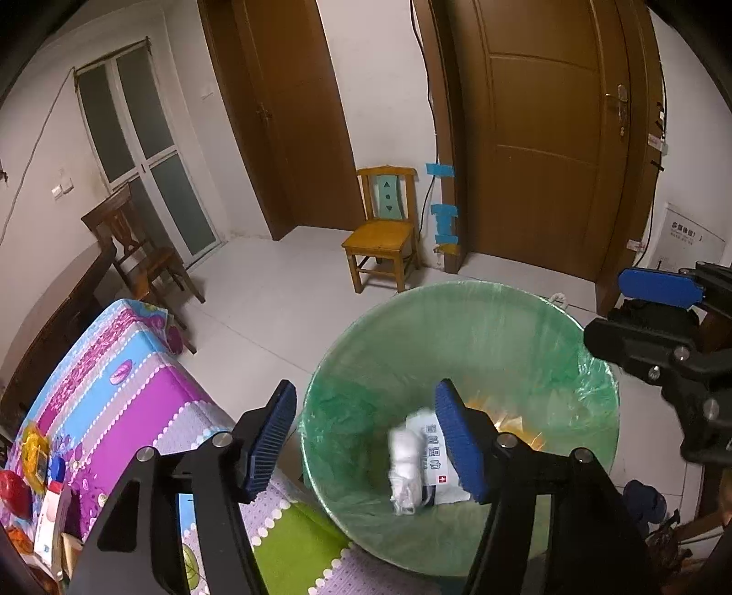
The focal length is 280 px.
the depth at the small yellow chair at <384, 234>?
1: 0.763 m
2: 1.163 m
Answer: 2: 1.163 m
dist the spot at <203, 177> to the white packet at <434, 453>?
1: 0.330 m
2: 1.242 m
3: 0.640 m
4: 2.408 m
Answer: 4: 2.408 m
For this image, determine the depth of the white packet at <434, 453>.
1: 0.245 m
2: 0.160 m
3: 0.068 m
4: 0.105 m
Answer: 1: 0.245 m
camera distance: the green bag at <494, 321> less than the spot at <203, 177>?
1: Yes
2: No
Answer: 1: Yes
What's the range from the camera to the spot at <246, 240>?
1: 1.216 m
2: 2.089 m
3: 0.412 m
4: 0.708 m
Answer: 2: 2.089 m
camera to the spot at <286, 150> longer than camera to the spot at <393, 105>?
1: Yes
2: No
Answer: 1: Yes
